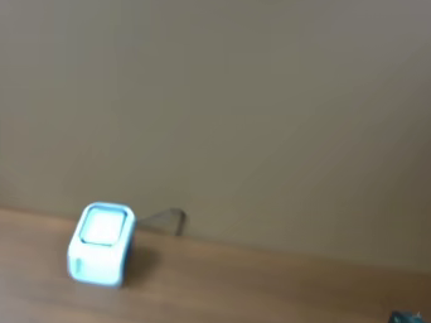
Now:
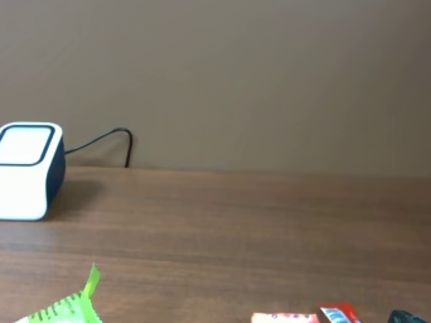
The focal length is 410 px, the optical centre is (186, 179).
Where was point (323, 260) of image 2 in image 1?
out of view
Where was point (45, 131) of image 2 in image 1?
[121, 215]
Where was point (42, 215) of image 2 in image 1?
[116, 284]
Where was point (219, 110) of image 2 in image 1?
[255, 203]
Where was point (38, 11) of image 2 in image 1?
[121, 119]
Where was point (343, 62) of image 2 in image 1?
[358, 179]
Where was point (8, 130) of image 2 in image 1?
[92, 210]
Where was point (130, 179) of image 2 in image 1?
[180, 250]
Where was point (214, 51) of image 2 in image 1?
[255, 161]
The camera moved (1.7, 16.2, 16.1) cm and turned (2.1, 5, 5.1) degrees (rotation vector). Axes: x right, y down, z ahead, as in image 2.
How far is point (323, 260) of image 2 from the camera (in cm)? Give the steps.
Match in image 1: out of view, so can't triangulate
Depth ≈ 42.6 cm
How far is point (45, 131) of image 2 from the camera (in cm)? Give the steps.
Match in image 1: (121, 215)
Lens distortion: small
Corrected for the turn = (121, 215) rotated by (-2.1, -5, -5.1) degrees = (88, 238)
Shift in y = 238 − 131 = 107 px
Pixels from centre = 238 − 179 = 59 px
Depth = (focal length × move down − pixels from centre × move ahead) ÷ shift = (410 × 16.2 − 59 × 16.1) ÷ 107 = (6642 − 949.9) ÷ 107 = 5692.1 ÷ 107 = 53.2 cm
